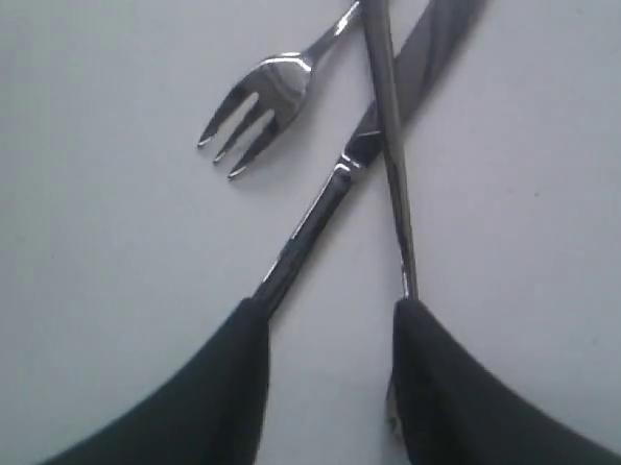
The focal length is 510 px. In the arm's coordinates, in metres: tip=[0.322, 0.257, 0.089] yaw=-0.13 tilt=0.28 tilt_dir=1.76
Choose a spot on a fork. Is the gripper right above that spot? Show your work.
Fork: pixel (253, 113)
Going straight down, the gripper lands at: (345, 295)
Error right in the image ~ -0.037 m
Error up in the image ~ 0.068 m
Image right, in the arm's axes = (cos(yaw), sin(yaw)) = (cos(-0.13), sin(-0.13)) = (0.992, -0.130)
Image up, in the arm's axes = (-sin(yaw), cos(yaw)) = (0.130, 0.992)
Move = error right * image right + error up * image up = -0.037 * (0.992, -0.130) + 0.068 * (0.130, 0.992) = (-0.028, 0.072) m
Target = tip + move = (0.322, 0.257) + (-0.028, 0.072) = (0.294, 0.329) m
Distance to move = sqrt((-0.028)**2 + 0.072**2) = 0.077 m
Lined up (within 0.02 m)? 0.077 >= 0.02, so no
